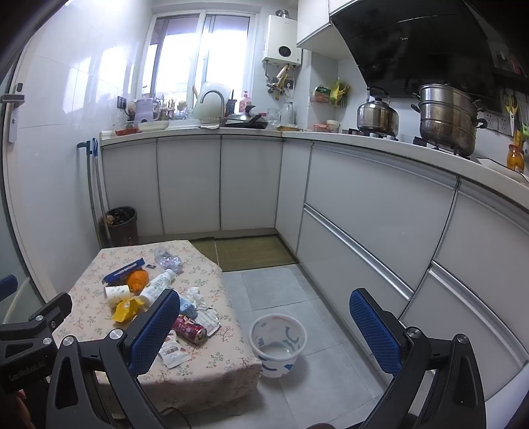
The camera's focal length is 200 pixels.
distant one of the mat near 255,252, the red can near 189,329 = The mat.
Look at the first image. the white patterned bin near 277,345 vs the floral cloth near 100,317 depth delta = 27 centimetres.
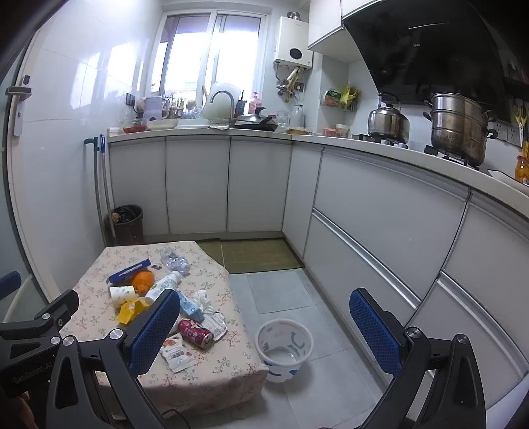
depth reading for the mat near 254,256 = 130 centimetres.
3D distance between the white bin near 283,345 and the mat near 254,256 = 69 centimetres.
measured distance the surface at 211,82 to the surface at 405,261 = 191 centimetres.
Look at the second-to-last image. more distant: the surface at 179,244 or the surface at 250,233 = The surface at 250,233.
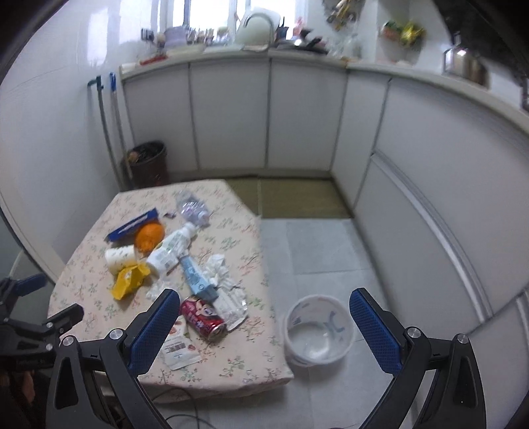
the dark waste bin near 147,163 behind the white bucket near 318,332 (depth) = 25 centimetres.
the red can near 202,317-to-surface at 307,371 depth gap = 17 centimetres.
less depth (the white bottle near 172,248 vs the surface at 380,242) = The white bottle near 172,248.
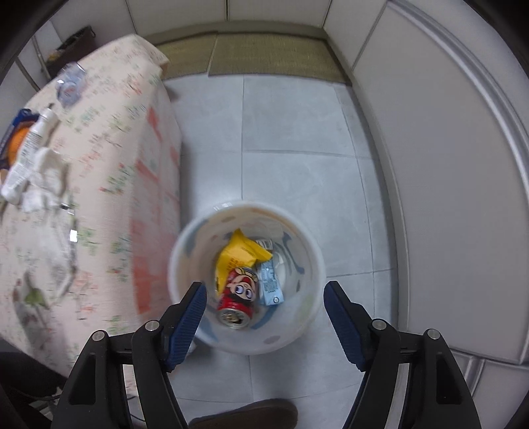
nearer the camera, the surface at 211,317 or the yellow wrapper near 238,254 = The surface at 211,317.
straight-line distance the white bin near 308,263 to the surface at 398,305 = 34 centimetres.
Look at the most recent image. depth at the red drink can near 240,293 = 27 centimetres.
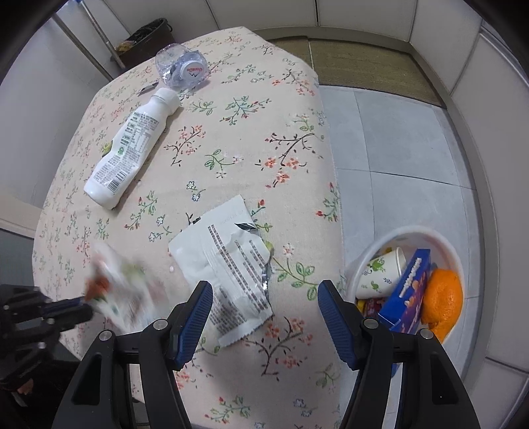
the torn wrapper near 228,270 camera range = 14 centimetres.
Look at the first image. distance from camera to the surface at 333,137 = 70 centimetres.
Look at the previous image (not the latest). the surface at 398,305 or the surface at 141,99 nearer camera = The surface at 141,99.
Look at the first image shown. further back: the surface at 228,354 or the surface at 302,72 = The surface at 302,72.
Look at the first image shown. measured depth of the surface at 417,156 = 38 centimetres.
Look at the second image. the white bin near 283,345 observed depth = 67 centimetres.
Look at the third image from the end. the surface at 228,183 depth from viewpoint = 117 centimetres.
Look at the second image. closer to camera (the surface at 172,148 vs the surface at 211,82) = The surface at 172,148.
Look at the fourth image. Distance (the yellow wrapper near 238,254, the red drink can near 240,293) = 7 centimetres.
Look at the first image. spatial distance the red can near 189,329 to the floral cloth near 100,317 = 32 centimetres.
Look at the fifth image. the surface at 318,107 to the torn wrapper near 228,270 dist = 19 centimetres.
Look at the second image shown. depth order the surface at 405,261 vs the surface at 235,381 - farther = The surface at 405,261.
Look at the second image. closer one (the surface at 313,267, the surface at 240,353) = The surface at 240,353.
